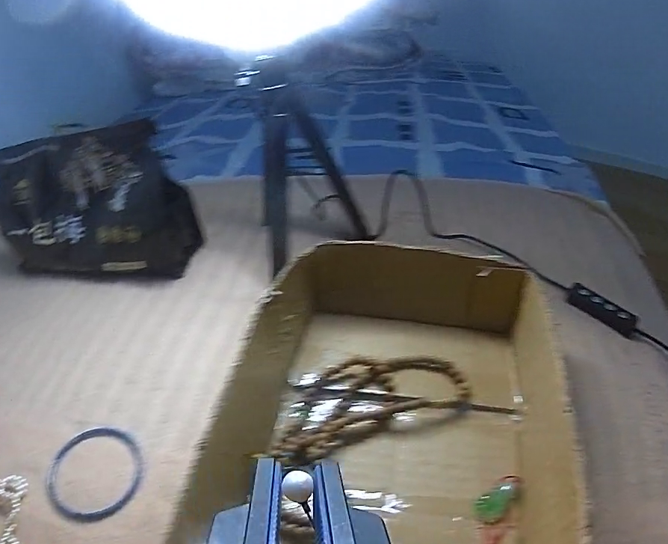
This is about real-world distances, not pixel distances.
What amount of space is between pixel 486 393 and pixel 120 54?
1.179 meters

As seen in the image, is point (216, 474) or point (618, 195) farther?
point (618, 195)

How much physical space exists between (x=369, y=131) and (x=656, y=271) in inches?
33.42

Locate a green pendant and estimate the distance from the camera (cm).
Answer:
(498,497), 22.0 cm

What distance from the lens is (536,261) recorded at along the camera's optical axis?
42.2 cm

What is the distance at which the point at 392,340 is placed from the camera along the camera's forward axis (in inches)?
12.93

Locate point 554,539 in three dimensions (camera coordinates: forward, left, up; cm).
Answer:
(17.1, -10.8, -11.9)

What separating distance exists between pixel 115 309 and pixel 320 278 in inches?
7.63

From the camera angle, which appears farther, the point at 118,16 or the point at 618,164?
the point at 618,164

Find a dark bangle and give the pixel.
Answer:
(96,472)

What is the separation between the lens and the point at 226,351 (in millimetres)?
336

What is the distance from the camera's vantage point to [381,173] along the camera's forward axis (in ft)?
1.999

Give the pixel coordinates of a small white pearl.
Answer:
[298, 487]

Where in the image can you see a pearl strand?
(11,489)

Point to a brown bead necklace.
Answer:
[360,392]

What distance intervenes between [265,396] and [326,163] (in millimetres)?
220

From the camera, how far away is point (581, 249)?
443 mm

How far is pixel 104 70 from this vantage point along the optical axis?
96.5cm

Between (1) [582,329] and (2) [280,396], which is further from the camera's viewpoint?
(1) [582,329]

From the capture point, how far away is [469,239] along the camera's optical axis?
45.1 centimetres

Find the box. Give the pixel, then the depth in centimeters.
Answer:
(547, 325), 25.9 centimeters

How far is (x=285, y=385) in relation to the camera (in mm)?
292

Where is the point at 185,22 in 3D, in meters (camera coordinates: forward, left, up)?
(0.313, 0.109, 0.203)
